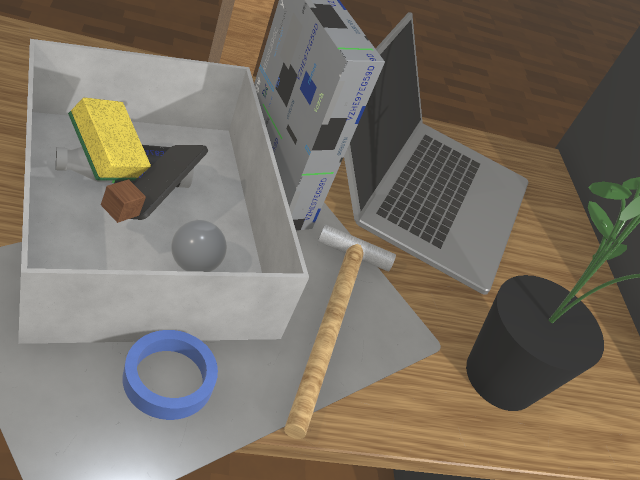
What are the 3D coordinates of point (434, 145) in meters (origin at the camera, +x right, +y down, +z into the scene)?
(0.202, -0.167, 1.279)

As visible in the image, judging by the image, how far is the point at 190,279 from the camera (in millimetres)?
769

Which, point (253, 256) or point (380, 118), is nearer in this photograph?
point (253, 256)

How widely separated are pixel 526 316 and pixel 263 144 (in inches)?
15.92

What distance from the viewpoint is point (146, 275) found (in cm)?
74.8

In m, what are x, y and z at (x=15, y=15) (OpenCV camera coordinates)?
(-1.160, -0.855, 2.762)

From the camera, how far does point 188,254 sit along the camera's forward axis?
876 millimetres

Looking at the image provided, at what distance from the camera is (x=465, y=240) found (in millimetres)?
1124

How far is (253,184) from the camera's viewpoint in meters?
1.008

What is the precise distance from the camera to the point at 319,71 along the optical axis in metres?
0.883

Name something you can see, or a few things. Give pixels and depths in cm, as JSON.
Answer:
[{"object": "block", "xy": [123, 200], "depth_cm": 82.7}, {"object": "box", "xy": [313, 96], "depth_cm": 90.2}]

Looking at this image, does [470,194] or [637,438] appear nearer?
[637,438]

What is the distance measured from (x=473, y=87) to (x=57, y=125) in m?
2.764

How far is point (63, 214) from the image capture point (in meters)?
0.921

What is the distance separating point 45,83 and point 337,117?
16.58 inches

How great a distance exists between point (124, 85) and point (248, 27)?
1.225 meters

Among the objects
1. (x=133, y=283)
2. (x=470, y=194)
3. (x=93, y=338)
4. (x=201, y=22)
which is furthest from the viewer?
(x=201, y=22)

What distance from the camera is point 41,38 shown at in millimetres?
1161
